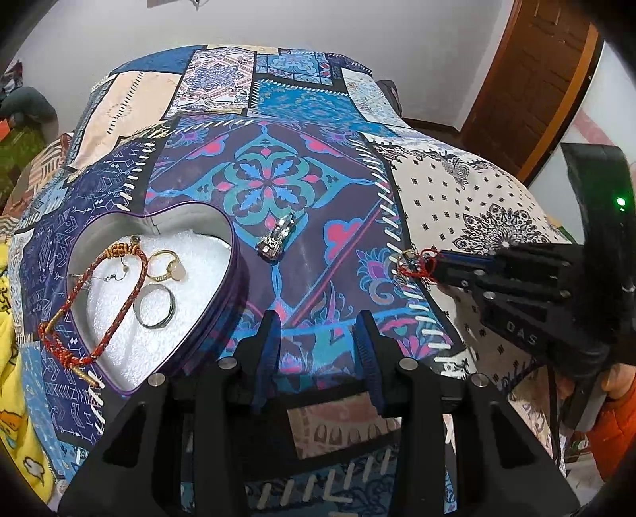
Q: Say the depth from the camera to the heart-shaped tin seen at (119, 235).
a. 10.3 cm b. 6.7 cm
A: a
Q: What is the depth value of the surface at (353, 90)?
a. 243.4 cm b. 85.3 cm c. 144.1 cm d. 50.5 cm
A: d
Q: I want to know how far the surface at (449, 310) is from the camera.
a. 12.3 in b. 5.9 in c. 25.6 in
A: b
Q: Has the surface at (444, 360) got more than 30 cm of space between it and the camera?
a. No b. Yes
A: a
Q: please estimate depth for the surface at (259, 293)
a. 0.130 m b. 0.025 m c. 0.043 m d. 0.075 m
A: a
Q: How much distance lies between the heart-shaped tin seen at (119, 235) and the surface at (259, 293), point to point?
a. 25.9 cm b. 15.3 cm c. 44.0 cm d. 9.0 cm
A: d
